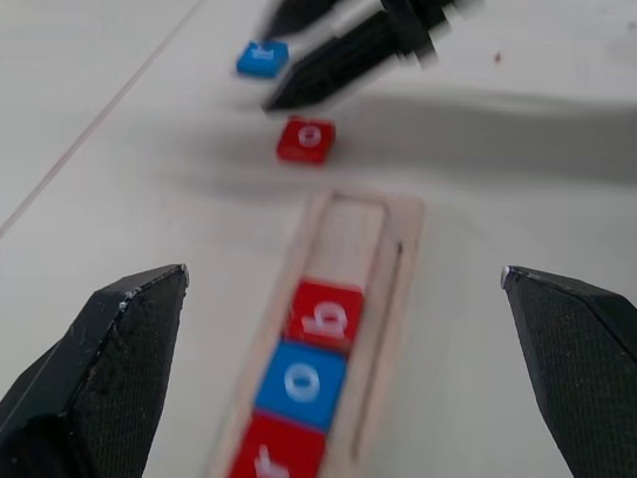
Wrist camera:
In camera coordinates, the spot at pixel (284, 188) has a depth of 26.3 cm.
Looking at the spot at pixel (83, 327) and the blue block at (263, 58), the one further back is the blue block at (263, 58).
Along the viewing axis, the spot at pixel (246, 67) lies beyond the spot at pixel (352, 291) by 11.7 cm.
